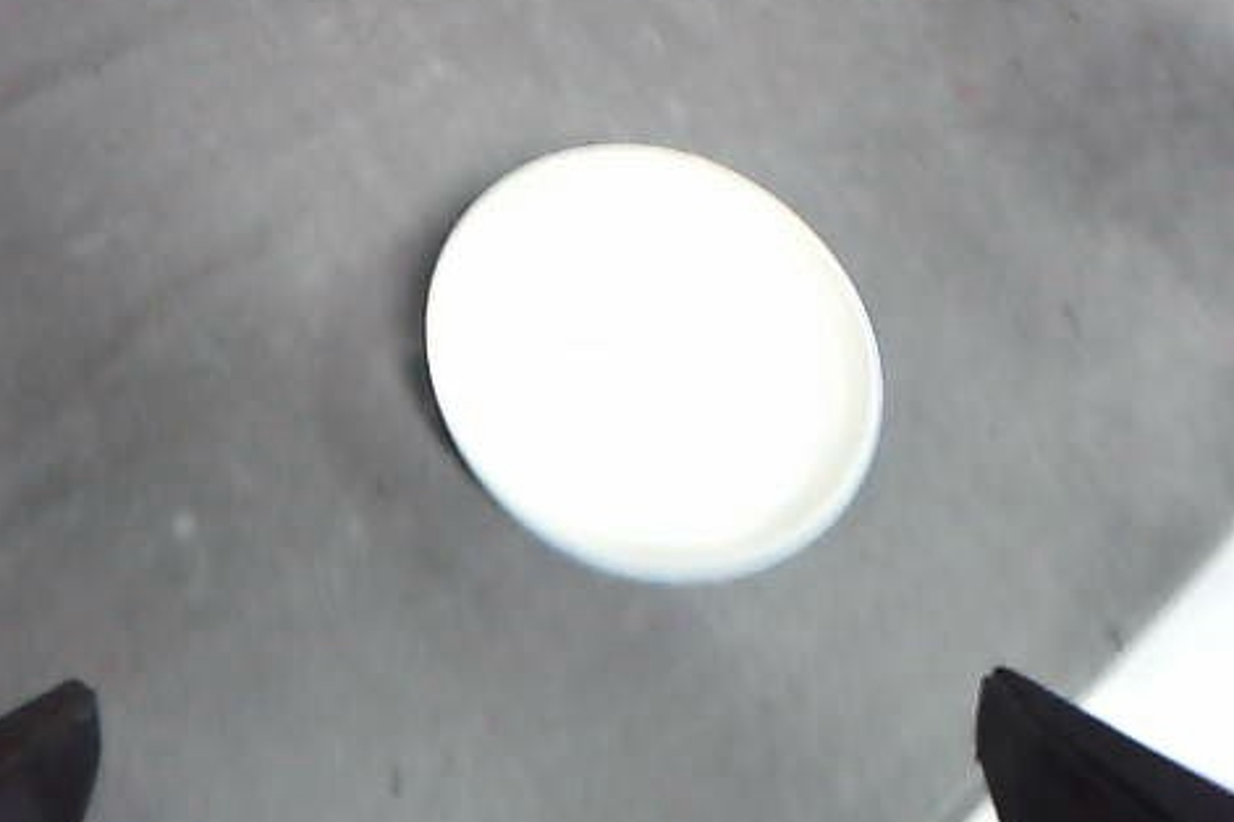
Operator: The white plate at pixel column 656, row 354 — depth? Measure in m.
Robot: 0.529 metres
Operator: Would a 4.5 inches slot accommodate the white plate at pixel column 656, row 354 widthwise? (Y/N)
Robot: N
